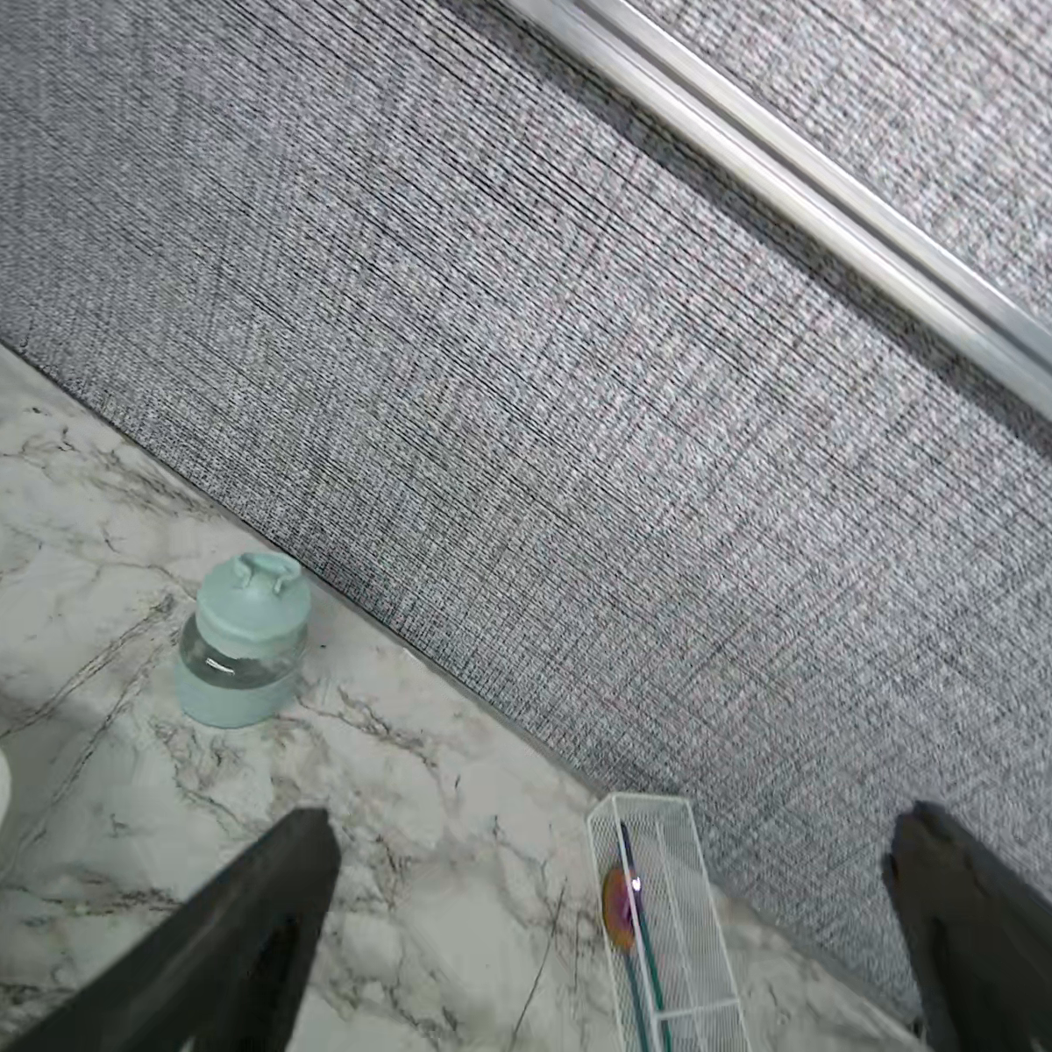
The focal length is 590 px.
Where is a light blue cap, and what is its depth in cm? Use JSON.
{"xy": [253, 593], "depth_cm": 39.0}
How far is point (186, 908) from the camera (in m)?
0.072
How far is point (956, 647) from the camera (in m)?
0.430
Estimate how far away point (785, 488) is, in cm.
41.8
